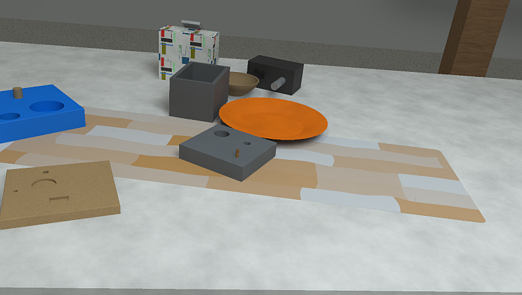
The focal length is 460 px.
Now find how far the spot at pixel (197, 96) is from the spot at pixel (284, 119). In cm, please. 17.1
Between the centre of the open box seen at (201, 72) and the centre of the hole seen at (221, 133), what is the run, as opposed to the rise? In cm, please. 17.1
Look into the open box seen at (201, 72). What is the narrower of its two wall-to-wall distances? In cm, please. 6.6
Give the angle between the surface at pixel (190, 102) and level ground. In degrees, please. 90
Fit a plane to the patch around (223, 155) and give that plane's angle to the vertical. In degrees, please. 89
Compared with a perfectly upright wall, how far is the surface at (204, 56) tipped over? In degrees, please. 0
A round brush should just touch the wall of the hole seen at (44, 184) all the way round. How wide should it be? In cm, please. 2.8
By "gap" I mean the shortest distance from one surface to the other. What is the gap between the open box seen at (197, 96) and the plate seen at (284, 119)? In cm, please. 0.6
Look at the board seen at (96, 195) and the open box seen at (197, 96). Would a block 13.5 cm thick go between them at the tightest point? Yes.
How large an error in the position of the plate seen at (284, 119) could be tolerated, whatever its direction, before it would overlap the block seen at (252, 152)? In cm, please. 0.7
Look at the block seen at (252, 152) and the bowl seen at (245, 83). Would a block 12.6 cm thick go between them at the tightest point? Yes.
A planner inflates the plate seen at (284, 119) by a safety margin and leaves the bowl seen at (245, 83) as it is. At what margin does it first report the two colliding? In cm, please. 3.3
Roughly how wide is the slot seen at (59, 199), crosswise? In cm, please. 1.1
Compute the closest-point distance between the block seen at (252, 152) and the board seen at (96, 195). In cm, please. 10.1
